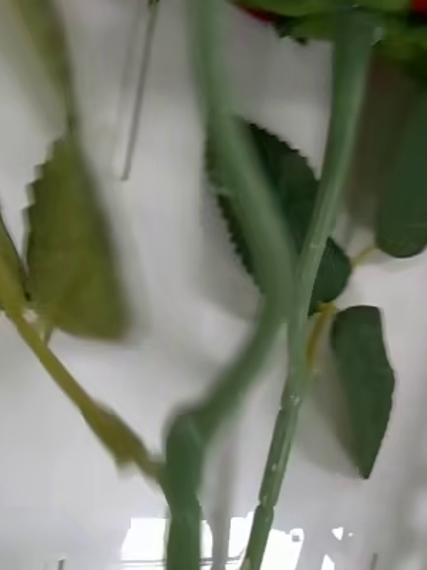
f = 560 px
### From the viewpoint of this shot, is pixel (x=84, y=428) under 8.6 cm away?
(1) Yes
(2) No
2

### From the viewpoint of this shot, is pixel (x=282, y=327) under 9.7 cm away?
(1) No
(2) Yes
1

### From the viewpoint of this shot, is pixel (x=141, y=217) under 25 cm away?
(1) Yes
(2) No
1

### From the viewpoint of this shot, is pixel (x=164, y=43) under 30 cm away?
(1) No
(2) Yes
2

